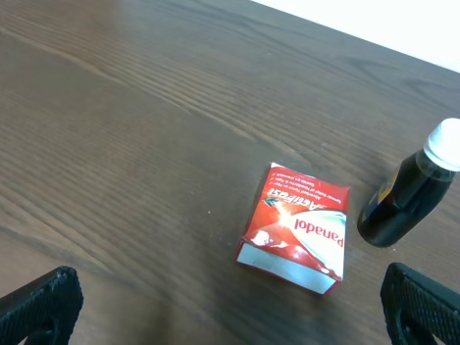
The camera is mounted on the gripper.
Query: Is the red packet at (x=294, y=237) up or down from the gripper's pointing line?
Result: down
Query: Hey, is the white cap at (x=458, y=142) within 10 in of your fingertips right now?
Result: yep
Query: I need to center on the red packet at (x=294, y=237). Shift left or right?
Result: right
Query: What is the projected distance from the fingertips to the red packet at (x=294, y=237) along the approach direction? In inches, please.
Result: about 4.2 in
